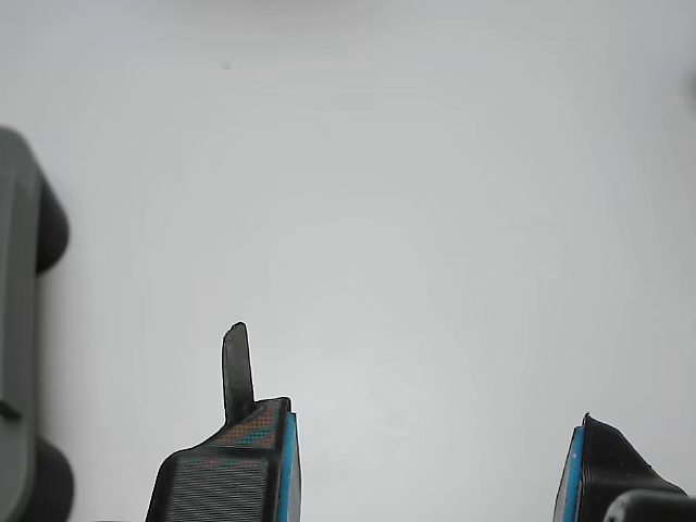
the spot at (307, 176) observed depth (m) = 0.335
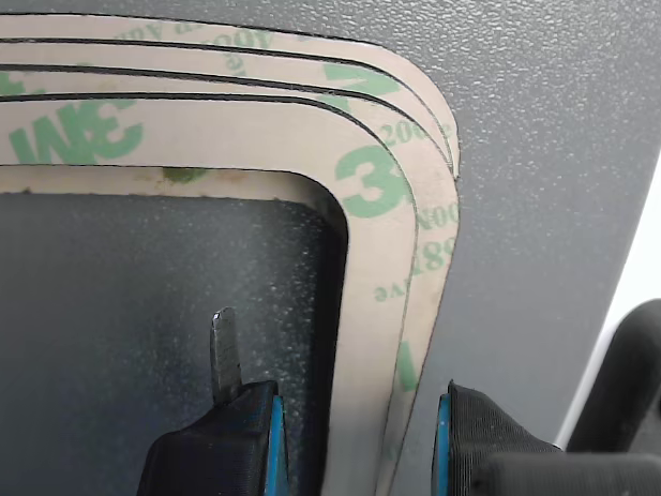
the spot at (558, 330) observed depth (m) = 0.168
